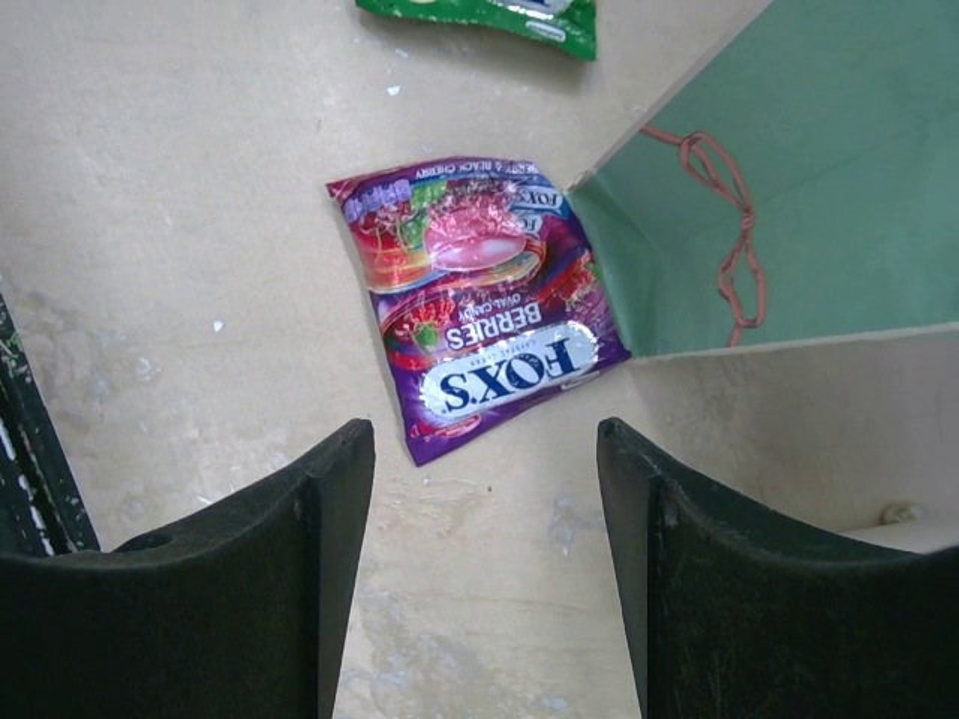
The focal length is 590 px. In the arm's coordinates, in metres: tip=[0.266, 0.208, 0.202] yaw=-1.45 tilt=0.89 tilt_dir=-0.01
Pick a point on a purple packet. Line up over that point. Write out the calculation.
Purple packet: pixel (495, 315)
Spot straight below the gripper: (440, 392)
Gap right in the picture ≈ 0.029 m
Gap up in the picture ≈ 0.041 m
Picture right, in the arm's axes = (cos(yaw), sin(yaw)) = (cos(-1.45), sin(-1.45)) = (0.121, -0.993)
Picture up, in the arm's axes = (-sin(yaw), cos(yaw)) = (0.993, 0.121)
Move = gap right × picture right + gap up × picture up = 0.029 × (0.121, -0.993) + 0.041 × (0.993, 0.121) = (0.044, -0.024) m
Goal = tip + move = (0.266, 0.208) + (0.044, -0.024) = (0.310, 0.184) m
Length of the move = √(0.044² + (-0.024)²) = 0.050 m
Lined up before moving (within 0.02 m)? 0.050 ≥ 0.02, so no
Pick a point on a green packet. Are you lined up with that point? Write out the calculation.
Green packet: pixel (564, 23)
Spot straight below the gripper: (440, 392)
Gap right in the picture ≈ 0.071 m
Gap up in the picture ≈ 0.206 m
Picture right, in the arm's axes = (cos(yaw), sin(yaw)) = (cos(-1.45), sin(-1.45)) = (0.121, -0.993)
Picture up, in the arm's axes = (-sin(yaw), cos(yaw)) = (0.993, 0.121)
Move = gap right × picture right + gap up × picture up = 0.071 × (0.121, -0.993) + 0.206 × (0.993, 0.121) = (0.213, -0.046) m
Goal = tip + move = (0.266, 0.208) + (0.213, -0.046) = (0.479, 0.162) m
Length of the move = √(0.213² + (-0.046)²) = 0.218 m
Lined up (within 0.02 m)? 0.218 ≥ 0.02, so no
